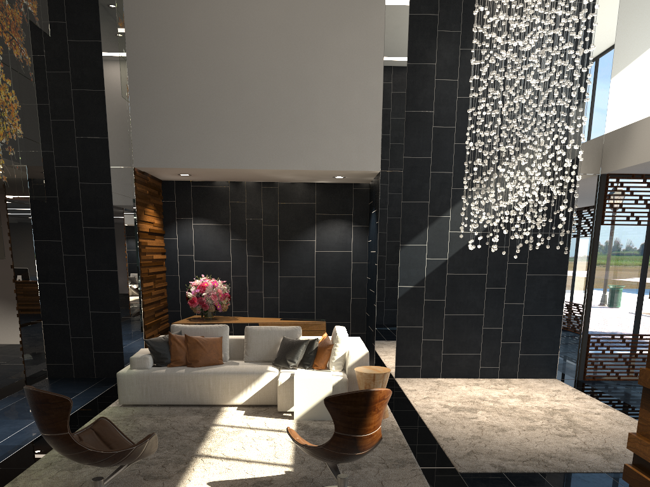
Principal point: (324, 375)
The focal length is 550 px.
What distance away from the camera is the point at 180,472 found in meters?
4.39

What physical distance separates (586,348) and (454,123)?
3574mm

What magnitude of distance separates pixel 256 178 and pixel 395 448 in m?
4.97

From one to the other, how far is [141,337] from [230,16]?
422 centimetres

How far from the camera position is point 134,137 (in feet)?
23.0

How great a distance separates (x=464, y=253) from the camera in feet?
24.4

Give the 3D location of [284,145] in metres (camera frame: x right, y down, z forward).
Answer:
(-0.52, -2.97, 7.09)

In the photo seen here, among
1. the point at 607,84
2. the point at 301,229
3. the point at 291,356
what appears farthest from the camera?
the point at 301,229

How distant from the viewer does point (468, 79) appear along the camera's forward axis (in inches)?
275

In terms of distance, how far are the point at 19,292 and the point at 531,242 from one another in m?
6.75

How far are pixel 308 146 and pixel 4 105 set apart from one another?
350cm

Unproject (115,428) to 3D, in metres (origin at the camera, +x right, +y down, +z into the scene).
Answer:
(-1.58, 0.40, 4.13)

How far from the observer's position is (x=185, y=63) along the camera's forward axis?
22.5 ft

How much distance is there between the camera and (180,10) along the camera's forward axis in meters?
6.71

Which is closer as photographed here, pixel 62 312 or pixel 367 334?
pixel 62 312

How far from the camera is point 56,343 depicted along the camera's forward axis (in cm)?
756

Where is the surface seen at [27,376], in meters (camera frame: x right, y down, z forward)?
(-4.15, 0.02, 7.65)

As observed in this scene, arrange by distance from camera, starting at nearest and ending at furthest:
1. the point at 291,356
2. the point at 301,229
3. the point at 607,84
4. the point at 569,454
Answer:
the point at 569,454 < the point at 291,356 < the point at 607,84 < the point at 301,229

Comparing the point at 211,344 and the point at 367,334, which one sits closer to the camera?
the point at 211,344

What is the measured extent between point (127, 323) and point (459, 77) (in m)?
5.42

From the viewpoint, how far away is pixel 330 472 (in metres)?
4.42

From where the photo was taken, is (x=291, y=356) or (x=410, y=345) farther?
(x=410, y=345)

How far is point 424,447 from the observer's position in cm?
505
